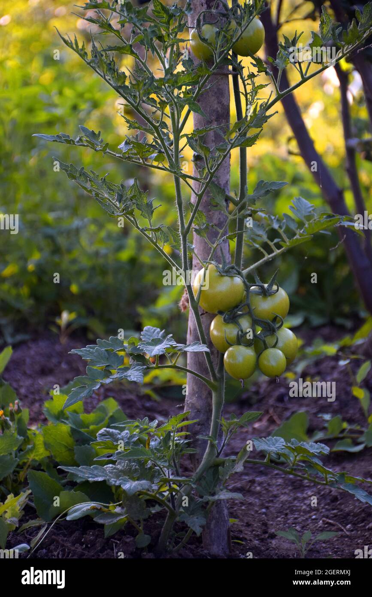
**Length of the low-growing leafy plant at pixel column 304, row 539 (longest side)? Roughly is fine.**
8 cm

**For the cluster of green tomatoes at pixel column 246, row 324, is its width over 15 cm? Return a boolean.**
False

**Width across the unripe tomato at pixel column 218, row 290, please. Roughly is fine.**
6 cm

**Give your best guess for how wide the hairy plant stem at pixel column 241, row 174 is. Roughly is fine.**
1 cm

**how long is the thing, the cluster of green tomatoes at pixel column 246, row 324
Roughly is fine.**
16 cm

